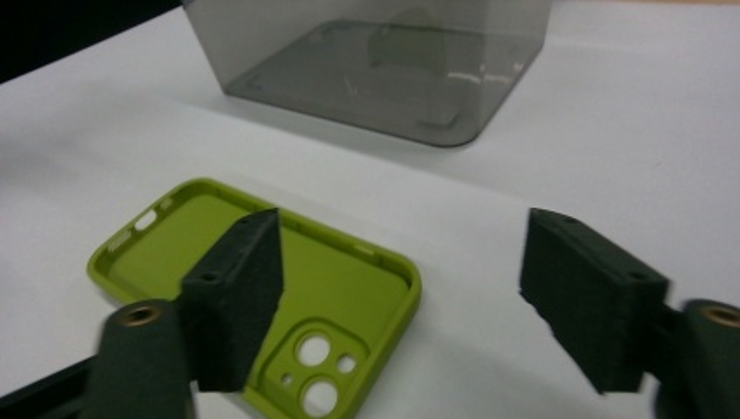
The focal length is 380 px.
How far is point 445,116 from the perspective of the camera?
20.5 cm

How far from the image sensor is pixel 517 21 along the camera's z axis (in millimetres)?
216

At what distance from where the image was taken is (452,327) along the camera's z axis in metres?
0.145

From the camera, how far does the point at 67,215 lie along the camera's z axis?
0.758 feet

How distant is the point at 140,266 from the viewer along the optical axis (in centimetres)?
18.7

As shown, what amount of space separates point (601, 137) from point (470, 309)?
5.29 inches

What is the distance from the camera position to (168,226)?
20.5 centimetres

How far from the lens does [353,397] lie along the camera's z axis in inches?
4.86

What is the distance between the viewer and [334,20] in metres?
0.201

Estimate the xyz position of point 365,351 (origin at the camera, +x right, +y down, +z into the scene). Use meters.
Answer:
(-0.001, 0.053, 0.141)

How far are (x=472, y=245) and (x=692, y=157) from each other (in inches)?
4.86

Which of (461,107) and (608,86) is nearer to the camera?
(461,107)

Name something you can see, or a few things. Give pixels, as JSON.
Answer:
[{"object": "case", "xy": [199, 245]}]

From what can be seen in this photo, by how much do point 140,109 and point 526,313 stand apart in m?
0.336

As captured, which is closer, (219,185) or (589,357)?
(589,357)

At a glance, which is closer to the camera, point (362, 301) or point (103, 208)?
point (362, 301)

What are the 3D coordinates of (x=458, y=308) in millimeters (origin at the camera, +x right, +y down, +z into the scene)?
(35, 39, 150)

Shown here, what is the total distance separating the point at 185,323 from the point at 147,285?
0.135m
